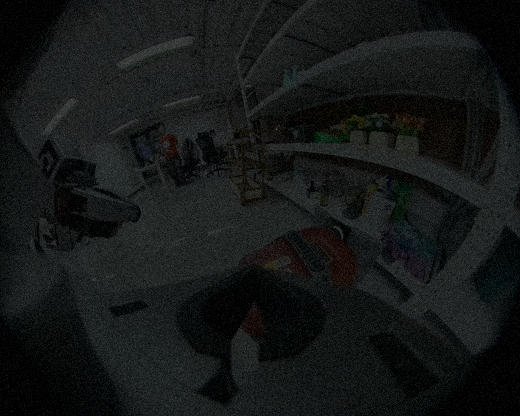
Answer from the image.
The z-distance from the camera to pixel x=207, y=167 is 3.42 metres.
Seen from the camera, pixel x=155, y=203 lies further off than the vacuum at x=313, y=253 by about 1.90 metres.
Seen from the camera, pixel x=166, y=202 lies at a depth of 1.99 metres.
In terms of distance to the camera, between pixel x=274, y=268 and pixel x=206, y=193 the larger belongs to pixel x=206, y=193.
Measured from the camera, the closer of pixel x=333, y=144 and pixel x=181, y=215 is pixel x=333, y=144.
